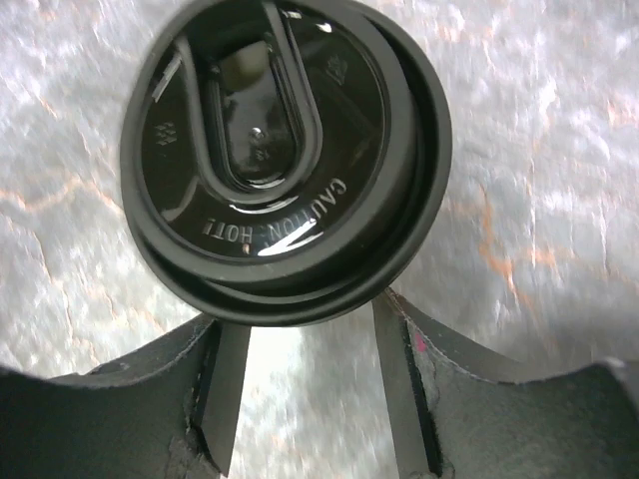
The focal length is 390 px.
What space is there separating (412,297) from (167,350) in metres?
0.116

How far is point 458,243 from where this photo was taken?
0.174 metres

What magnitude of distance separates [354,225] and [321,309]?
0.074ft

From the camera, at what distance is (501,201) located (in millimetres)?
174

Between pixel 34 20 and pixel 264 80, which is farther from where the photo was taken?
pixel 34 20

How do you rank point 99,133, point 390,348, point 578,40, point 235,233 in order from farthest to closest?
point 99,133 → point 578,40 → point 390,348 → point 235,233

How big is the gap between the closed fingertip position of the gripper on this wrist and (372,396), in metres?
0.058

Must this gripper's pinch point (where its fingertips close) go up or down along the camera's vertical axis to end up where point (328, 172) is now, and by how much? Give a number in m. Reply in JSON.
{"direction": "up", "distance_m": 0.036}

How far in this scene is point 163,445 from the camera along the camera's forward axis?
0.207 ft

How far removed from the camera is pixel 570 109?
0.174 m

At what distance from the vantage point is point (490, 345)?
16.3cm

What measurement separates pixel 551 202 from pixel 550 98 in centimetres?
5.0

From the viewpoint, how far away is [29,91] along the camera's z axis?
258 mm

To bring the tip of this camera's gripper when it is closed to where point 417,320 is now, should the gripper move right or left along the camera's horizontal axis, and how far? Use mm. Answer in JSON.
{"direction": "right", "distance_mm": 29}

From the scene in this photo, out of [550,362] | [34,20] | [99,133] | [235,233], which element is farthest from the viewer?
[34,20]

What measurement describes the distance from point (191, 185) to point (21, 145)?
9.03 inches

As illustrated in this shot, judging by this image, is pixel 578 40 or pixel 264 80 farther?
pixel 578 40

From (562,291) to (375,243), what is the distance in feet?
0.369

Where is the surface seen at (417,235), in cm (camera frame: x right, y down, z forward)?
(2.4, -0.1, 9.5)

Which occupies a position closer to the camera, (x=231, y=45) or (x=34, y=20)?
(x=231, y=45)

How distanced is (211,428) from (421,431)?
0.154 ft

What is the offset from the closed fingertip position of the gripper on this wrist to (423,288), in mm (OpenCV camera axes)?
(49, 1, 25)

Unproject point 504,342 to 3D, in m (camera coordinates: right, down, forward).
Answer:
(0.078, 0.043, 0.162)

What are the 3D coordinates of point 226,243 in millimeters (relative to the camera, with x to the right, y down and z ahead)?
(-20, 1, 87)

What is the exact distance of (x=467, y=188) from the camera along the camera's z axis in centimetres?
17.8

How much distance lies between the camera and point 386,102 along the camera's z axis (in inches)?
3.46

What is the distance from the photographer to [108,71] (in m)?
0.245
